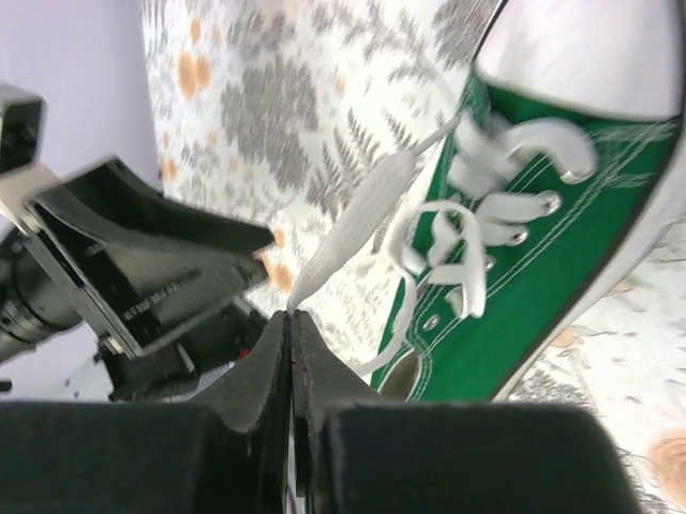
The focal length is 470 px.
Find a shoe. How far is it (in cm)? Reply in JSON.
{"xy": [582, 145], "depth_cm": 15.6}
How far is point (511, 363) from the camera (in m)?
0.219
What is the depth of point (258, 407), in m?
0.074
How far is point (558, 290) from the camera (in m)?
0.191
